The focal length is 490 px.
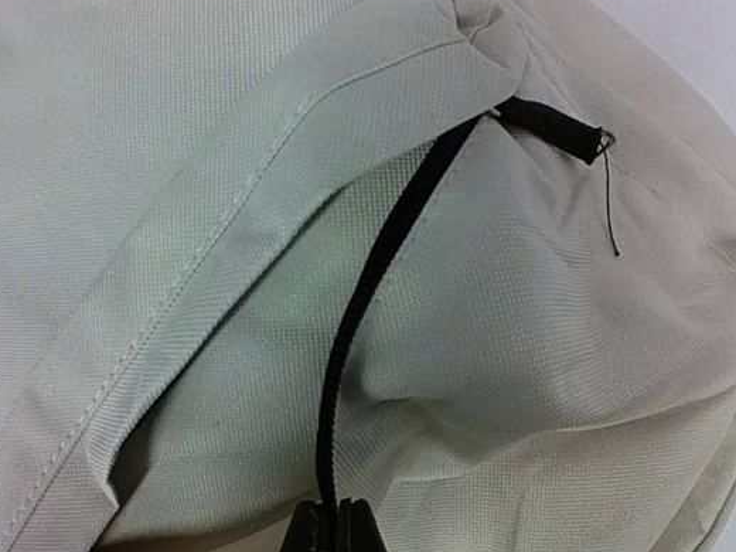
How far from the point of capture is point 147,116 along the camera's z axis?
0.13 meters

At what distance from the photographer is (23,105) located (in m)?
0.14

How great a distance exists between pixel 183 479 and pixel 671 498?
0.18m

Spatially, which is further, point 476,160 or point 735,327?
point 735,327

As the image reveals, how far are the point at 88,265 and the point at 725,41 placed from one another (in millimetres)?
337

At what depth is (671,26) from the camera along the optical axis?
212 mm

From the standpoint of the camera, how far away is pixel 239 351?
118 mm

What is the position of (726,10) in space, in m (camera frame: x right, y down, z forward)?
(0.225, -0.163, 0.215)

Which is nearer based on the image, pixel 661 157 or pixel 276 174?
pixel 276 174

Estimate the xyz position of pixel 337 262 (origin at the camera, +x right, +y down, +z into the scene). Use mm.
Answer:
(-8, -3, 120)

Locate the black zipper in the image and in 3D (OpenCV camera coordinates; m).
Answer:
(368, 288), at (0.000, 0.003, 0.121)

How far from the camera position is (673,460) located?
155mm

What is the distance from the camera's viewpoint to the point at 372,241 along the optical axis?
122mm

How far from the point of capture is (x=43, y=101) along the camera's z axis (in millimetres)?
136

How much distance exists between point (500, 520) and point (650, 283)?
0.334 ft

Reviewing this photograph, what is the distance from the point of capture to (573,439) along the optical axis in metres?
0.15

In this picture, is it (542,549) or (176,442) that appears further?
(542,549)
